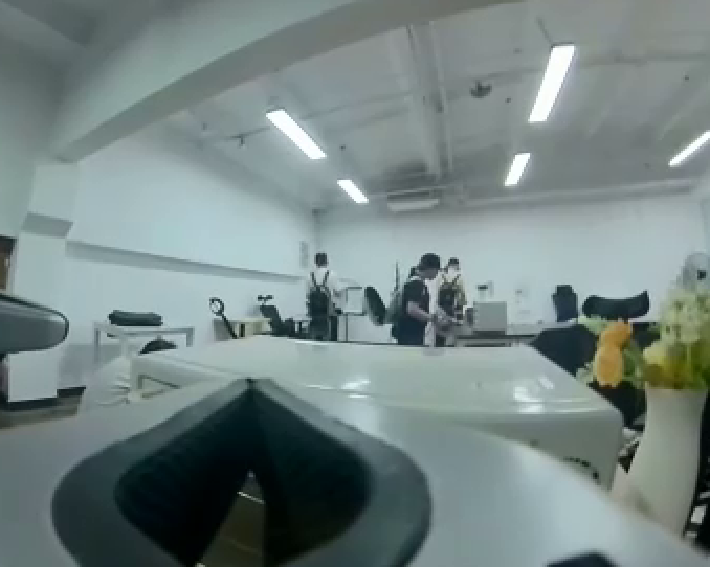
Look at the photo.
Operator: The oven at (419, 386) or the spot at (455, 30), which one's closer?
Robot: The oven at (419, 386), it seems.
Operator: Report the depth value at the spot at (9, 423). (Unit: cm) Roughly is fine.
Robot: Somewhere near 138 cm.
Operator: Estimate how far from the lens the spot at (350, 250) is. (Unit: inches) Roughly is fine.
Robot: I'd say 244 in.
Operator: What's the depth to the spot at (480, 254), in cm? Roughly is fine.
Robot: It's roughly 568 cm from the lens.
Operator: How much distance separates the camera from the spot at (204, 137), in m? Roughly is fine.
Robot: About 3.35 m from the camera.
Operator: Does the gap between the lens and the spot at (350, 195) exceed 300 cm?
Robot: yes
